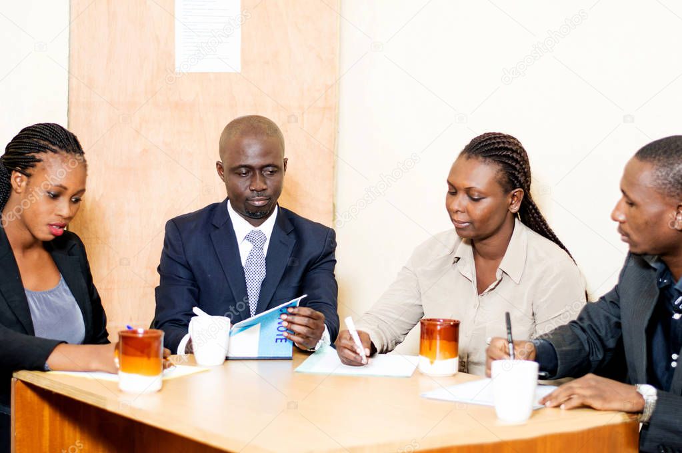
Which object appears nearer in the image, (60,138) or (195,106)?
(60,138)

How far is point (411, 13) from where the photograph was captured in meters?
3.34

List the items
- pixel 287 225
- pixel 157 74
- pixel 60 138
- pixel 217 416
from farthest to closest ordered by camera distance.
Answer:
pixel 157 74 > pixel 287 225 > pixel 60 138 > pixel 217 416

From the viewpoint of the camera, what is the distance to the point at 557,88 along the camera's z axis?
8.98ft

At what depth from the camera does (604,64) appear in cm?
260

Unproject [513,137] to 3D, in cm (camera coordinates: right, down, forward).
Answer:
(58, -30, 247)

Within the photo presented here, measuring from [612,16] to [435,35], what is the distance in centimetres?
86

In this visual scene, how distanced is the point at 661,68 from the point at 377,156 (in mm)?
1391

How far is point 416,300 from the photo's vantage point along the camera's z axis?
253 cm

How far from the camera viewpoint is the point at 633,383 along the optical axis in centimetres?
194

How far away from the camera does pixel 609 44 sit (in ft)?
8.50

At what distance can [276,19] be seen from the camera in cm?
338

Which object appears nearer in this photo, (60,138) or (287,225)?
(60,138)

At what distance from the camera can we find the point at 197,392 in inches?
66.0

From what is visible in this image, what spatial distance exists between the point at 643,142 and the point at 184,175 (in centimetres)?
194

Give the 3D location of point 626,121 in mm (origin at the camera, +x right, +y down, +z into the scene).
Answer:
(996, -367, 2537)

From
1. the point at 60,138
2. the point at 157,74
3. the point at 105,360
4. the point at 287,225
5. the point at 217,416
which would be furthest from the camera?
the point at 157,74

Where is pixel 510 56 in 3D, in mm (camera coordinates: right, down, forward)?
(681, -685, 2924)

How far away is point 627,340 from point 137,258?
2.18 m

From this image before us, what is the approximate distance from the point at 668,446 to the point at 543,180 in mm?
1326

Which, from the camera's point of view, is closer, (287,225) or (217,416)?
(217,416)

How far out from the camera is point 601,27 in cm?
261

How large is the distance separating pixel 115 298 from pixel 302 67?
1.37 meters
